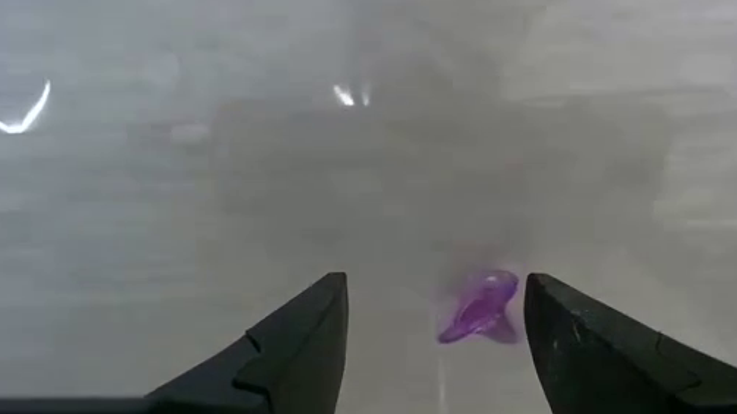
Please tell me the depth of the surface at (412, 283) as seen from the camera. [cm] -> Roughly 11.8 cm.
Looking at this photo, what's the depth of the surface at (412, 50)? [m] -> Roughly 0.099 m.
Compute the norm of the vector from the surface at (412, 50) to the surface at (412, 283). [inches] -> Roughly 2.2 in.
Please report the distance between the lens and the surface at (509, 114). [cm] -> Roughly 10.1 cm.
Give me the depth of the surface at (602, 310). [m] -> Roughly 0.083 m.
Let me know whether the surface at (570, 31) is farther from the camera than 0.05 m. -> Yes.
